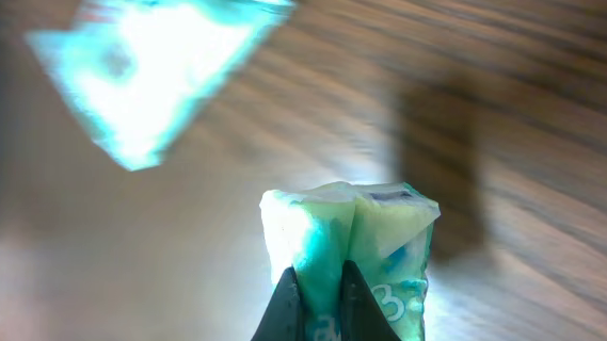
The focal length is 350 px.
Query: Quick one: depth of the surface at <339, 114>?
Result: 15.6 centimeters
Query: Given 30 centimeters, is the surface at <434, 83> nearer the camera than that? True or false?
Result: True
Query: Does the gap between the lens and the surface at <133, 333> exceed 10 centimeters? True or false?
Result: True
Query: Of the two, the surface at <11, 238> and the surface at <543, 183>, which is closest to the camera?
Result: The surface at <543, 183>
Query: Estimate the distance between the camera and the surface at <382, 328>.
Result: 6.2 centimeters
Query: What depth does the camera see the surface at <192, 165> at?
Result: 21.1 centimeters
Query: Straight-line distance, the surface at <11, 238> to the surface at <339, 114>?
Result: 40.4 centimeters
